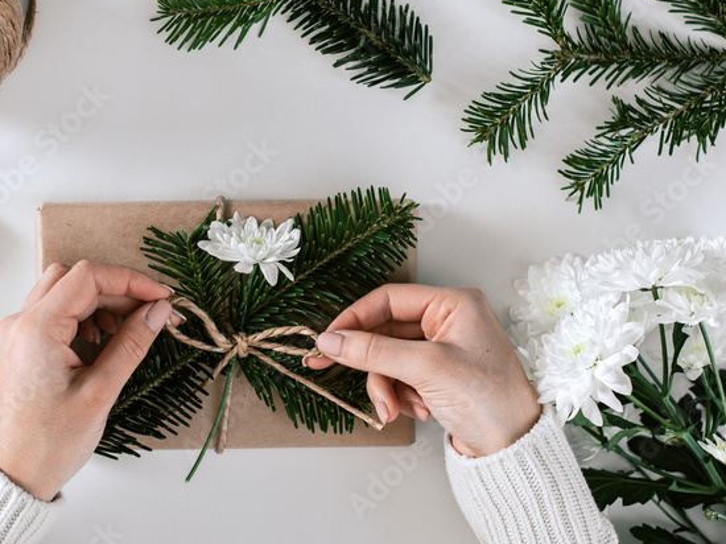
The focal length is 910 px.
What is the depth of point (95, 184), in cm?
56.0
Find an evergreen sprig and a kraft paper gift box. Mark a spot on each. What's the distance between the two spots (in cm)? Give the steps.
Evergreen sprig: pixel (655, 61), depth ≈ 55.3 cm
Kraft paper gift box: pixel (127, 248), depth ≈ 55.3 cm
Gap in the image plane ≈ 34.2 cm
Depth gap = 55.3 - 55.3 = 0.0 cm
Distance = √(gap in the image plane² + depth gap²) = √(34.2² + 0.0²) = 34.2 cm
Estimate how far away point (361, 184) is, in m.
0.565
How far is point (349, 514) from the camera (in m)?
0.568
